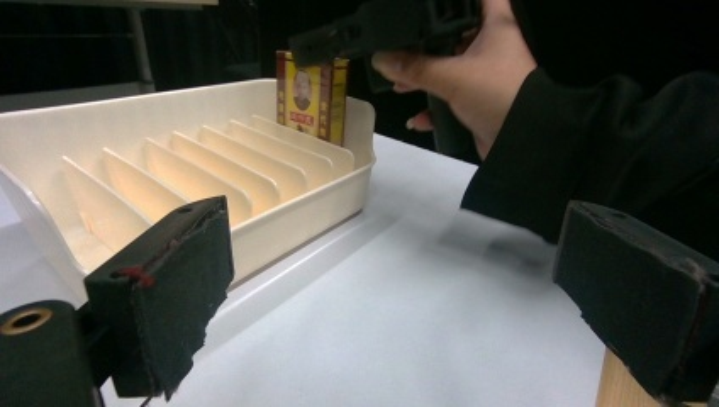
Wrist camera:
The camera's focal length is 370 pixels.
> Which one's nearer, pixel (243,153) or pixel (392,55)?
Pixel (392,55)
